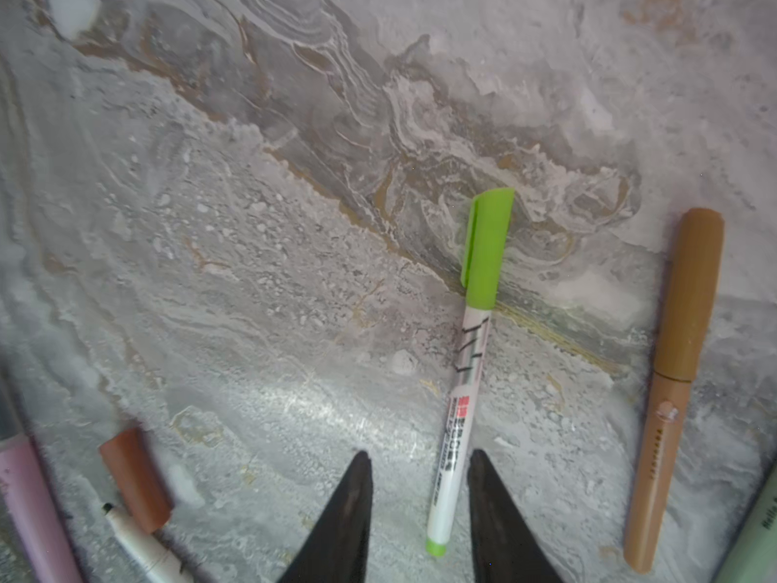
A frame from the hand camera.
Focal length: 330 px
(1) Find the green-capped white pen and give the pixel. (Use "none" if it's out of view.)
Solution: (x=467, y=382)
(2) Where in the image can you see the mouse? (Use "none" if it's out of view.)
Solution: none
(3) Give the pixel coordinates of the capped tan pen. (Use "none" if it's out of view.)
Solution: (x=671, y=392)
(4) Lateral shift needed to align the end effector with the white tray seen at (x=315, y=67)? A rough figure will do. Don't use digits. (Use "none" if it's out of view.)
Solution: none
